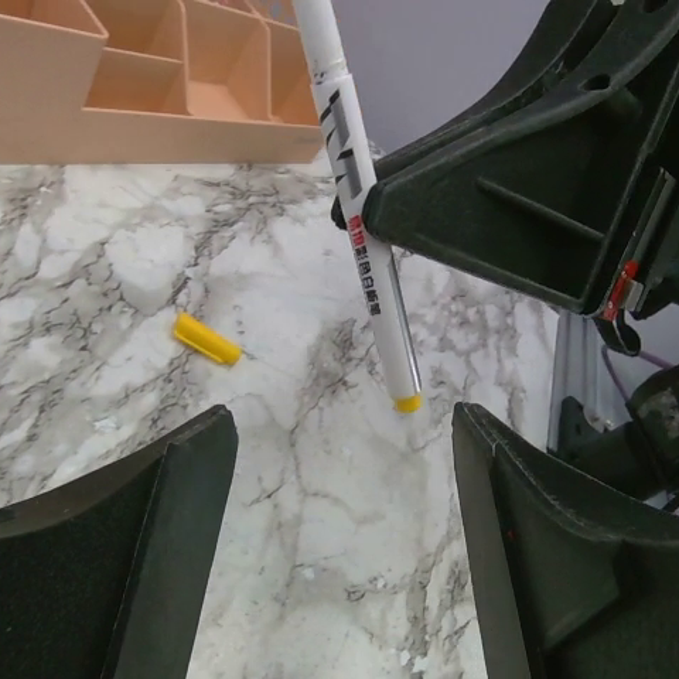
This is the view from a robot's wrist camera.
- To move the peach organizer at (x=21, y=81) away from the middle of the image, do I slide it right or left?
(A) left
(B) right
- A
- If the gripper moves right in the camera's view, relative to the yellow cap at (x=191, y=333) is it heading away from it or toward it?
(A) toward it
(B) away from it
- B
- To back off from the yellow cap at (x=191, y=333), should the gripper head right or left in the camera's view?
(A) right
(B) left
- A
